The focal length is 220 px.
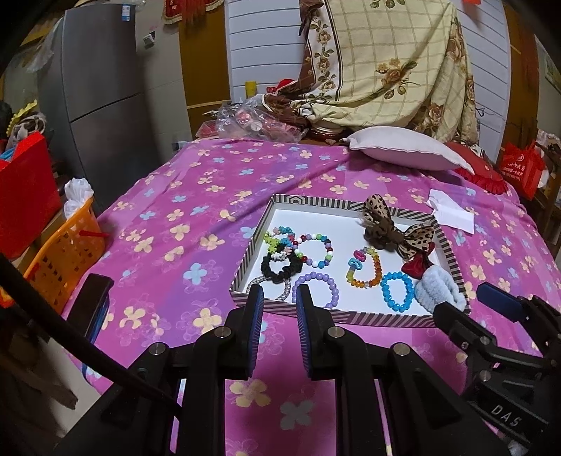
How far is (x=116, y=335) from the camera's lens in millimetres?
225

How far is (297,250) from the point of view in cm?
33.9

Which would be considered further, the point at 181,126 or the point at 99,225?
the point at 181,126

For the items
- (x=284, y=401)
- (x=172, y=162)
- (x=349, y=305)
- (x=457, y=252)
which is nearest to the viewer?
(x=284, y=401)

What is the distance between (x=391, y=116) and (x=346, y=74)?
12.59 inches

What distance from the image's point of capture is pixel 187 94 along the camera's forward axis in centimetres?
111.0

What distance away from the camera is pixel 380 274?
299 mm

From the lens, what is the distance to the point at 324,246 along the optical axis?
1.160 ft

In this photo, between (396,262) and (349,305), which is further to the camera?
(396,262)

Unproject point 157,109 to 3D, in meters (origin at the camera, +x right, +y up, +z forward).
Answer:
(-0.937, 0.952, 1.232)

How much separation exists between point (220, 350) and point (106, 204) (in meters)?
1.283

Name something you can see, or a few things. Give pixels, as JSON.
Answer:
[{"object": "pink flowered bedspread", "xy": [168, 225]}]

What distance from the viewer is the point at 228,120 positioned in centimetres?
79.4

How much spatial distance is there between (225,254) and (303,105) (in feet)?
2.693

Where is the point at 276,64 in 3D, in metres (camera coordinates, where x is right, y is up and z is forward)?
(-0.026, 0.948, 0.923)

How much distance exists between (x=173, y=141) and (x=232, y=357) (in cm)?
176.7

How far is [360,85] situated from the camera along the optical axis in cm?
78.2

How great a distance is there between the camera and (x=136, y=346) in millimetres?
218
